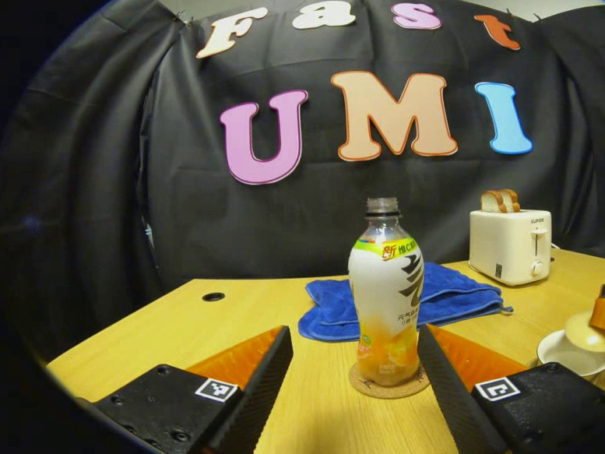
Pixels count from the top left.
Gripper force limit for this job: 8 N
> What's the z-distance of the coaster at (389,392) from the camera? I need it in centimeters.
18.3 centimetres
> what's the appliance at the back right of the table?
It's a cream toaster with bread sticking out of the top.
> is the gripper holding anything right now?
No, the fingers are open on either side of the bottle and don't appear to be gripping it.
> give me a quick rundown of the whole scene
A light wood table stands in front of a black curtain with colourful letters stuck on it. A drink bottle on a round coaster is near the middle, with a blue cloth behind it, a cream toaster to the right and part of a pale cup-like item at the right edge. Two gripper fingers with orange parts and black-and-white markers come in from the bottom.
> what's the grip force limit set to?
It's set to 8 N.
> From this vantage point, how far off is the spot at (246,169)? I need it in centimeters.
71.4 centimetres
